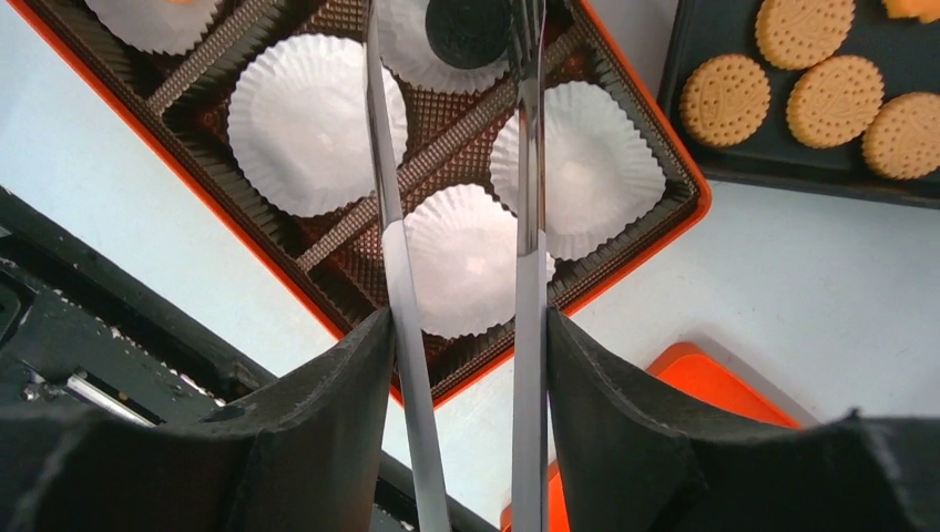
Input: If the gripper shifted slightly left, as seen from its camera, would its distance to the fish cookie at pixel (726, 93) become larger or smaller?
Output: Larger
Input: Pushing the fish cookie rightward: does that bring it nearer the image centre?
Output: No
